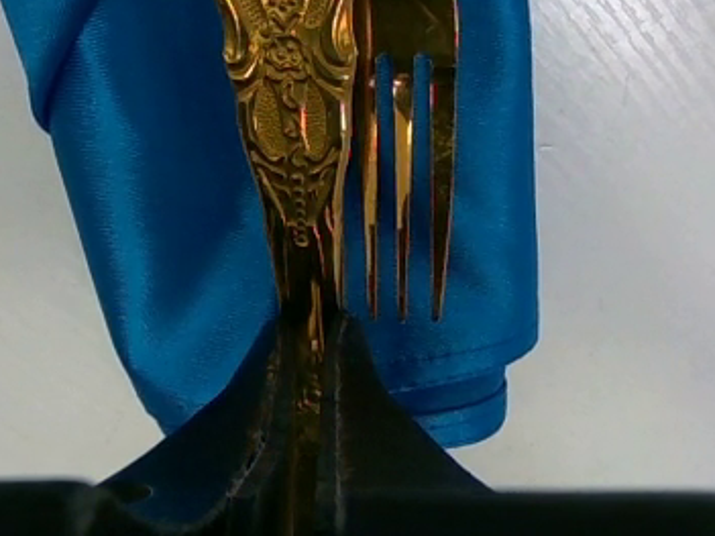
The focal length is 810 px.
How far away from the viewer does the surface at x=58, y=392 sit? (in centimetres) 19.9 cm
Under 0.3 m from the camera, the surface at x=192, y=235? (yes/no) Yes
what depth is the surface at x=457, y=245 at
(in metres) 0.156 m
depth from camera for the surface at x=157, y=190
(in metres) 0.145 m
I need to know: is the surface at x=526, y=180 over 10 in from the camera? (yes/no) No
